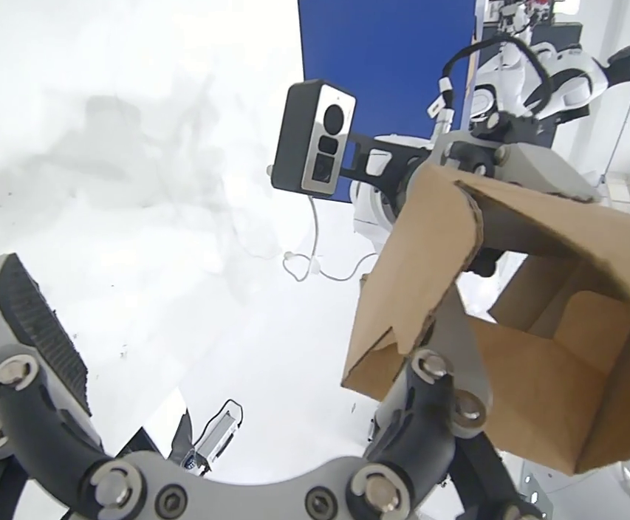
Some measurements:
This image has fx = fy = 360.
What's the distance from my viewpoint to point (121, 333), in centimetres? Roughly is fine.
28 cm

Camera distance of point (4, 493), in centimetres? Roughly is fine.
6 cm

Hey, which is nearer the camera, point (422, 155) or point (207, 369)?
Point (422, 155)

